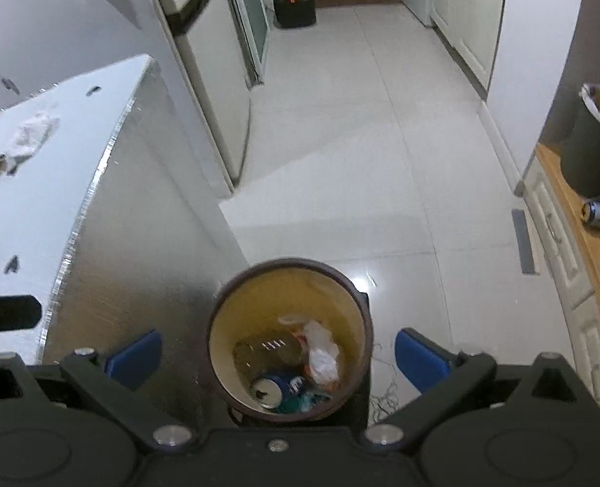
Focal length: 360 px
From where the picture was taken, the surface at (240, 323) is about 58 cm away.
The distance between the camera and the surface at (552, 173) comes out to 88 cm.
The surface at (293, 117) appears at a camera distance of 149 cm.
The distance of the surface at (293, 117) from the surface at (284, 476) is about 156 cm.
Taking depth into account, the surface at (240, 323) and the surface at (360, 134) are 104 cm apart.
